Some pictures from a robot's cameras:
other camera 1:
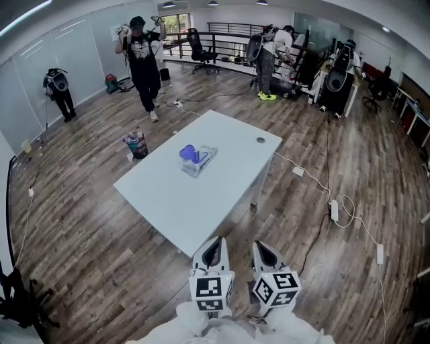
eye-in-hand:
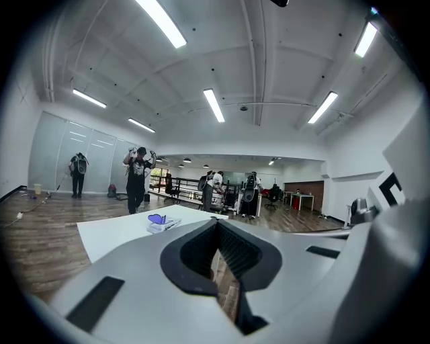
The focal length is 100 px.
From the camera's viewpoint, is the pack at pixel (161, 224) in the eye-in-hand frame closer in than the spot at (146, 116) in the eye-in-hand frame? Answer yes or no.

yes

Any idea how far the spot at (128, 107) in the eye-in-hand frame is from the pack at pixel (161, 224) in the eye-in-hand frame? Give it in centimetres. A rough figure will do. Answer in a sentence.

The vector from the spot at (128, 107) in the eye-in-hand frame to the pack at pixel (161, 224) in the eye-in-hand frame has a length of 480 cm.

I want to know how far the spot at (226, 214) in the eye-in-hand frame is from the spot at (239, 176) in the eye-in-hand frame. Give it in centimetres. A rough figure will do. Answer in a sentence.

The distance separating the spot at (226, 214) in the eye-in-hand frame and the spot at (239, 176) in the eye-in-hand frame is roughly 234 cm.

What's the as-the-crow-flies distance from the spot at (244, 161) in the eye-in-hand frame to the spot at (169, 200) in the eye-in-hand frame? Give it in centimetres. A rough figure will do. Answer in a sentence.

The real-world distance between the spot at (244, 161) in the eye-in-hand frame and the spot at (169, 200) in the eye-in-hand frame is approximately 400 cm.

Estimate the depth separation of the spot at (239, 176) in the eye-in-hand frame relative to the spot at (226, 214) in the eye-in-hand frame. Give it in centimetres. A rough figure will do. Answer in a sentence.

The difference in camera distance, the spot at (239, 176) in the eye-in-hand frame minus the spot at (226, 214) in the eye-in-hand frame, is 189 cm.

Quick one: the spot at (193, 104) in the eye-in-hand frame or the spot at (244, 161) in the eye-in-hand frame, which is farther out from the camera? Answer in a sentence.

Of the spot at (244, 161) in the eye-in-hand frame and the spot at (193, 104) in the eye-in-hand frame, the one sitting further away is the spot at (244, 161) in the eye-in-hand frame.

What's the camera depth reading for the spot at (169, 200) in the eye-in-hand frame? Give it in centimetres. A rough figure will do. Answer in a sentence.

Seen from the camera, the spot at (169, 200) in the eye-in-hand frame lies at a depth of 406 cm.

